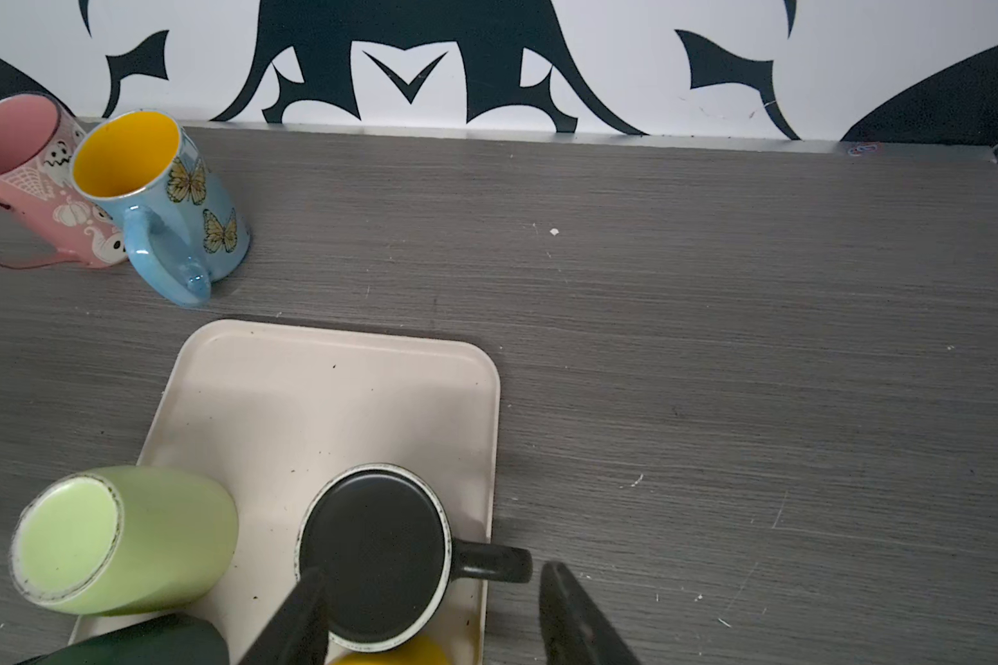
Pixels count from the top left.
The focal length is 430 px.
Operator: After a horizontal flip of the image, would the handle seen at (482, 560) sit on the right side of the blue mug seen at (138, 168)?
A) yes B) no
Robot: B)
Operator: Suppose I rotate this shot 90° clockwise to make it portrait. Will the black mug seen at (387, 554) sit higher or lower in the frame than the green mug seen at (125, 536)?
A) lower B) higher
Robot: A)
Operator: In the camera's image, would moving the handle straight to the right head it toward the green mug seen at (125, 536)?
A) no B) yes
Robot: A)
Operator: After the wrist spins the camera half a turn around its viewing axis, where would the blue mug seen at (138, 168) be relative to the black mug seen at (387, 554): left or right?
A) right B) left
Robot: A)
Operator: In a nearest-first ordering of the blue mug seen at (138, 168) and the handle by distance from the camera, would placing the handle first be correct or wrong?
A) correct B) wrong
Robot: A)
